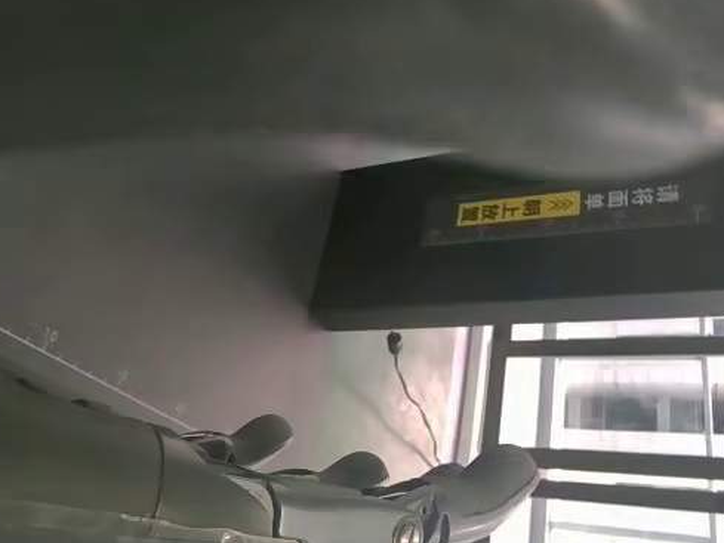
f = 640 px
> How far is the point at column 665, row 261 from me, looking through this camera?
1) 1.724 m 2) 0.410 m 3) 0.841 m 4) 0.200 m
2
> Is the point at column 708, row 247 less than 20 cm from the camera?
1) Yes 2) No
2
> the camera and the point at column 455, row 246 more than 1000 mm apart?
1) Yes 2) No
2
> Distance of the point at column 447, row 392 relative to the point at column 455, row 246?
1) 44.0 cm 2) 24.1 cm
1
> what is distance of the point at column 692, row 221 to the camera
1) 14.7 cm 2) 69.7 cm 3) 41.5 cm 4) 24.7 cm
3
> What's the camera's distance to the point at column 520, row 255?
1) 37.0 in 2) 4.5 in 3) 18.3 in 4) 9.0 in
3
